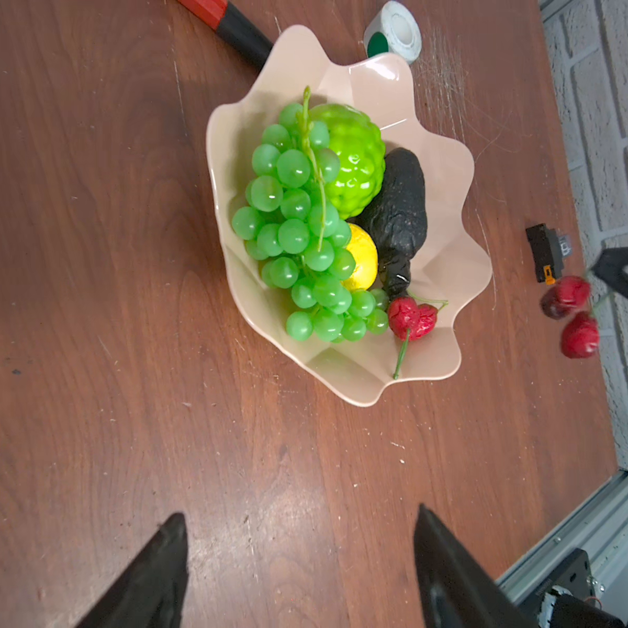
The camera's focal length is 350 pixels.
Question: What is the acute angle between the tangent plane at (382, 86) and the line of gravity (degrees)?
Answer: 62 degrees

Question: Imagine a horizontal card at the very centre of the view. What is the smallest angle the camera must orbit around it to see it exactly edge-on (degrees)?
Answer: 58 degrees

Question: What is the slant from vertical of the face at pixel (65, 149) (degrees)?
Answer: 90 degrees

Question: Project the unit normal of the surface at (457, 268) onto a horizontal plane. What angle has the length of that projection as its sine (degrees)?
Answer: 44 degrees

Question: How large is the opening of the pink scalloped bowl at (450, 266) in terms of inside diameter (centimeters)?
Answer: 24.1 cm

